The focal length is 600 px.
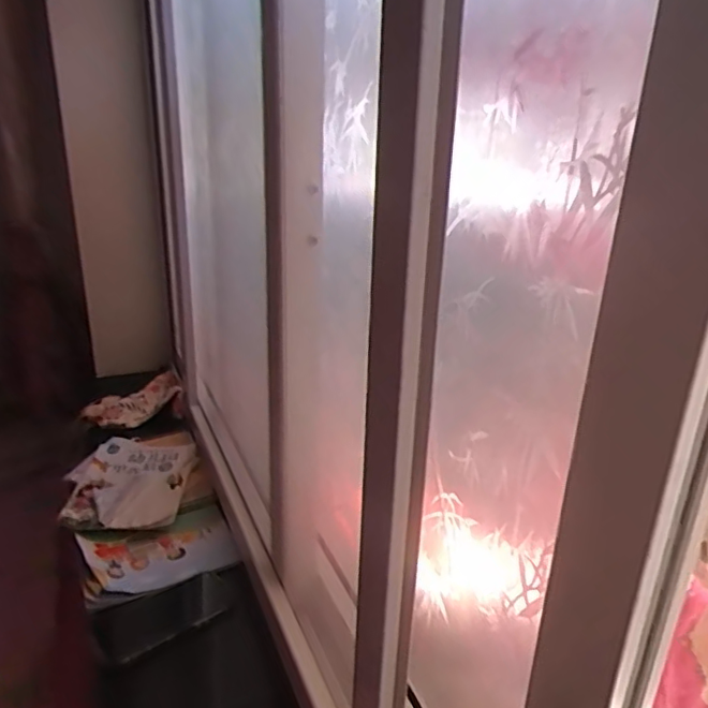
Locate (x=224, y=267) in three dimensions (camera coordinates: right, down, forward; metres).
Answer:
(-0.210, -0.140, 0.969)

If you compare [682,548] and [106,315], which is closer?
[682,548]

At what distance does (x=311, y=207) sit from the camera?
21.45 inches

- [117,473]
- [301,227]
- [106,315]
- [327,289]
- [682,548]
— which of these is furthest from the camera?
[106,315]

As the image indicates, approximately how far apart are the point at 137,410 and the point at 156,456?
24.2cm

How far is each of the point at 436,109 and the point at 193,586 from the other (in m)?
0.70

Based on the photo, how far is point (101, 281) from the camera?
4.499 ft

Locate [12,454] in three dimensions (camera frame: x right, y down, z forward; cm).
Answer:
(-94.6, 27.8, 165.2)

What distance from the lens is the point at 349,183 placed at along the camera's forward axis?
569 mm

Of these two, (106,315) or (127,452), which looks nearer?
(127,452)

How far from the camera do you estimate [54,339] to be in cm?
167.9

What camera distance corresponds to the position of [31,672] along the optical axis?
45.19 inches

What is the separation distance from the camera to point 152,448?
1042mm

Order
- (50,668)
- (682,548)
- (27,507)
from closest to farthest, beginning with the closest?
(682,548) < (50,668) < (27,507)

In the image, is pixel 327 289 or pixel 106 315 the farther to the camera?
pixel 106 315

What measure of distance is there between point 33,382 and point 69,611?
0.73 metres

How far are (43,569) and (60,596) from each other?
0.07m

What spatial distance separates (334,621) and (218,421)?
0.49m

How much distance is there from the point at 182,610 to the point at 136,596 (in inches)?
2.75

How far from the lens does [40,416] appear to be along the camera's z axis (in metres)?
1.69

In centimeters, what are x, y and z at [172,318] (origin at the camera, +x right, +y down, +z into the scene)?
(-40.4, -8.0, 132.6)

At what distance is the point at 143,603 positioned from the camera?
2.466 ft

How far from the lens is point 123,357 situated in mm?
1378
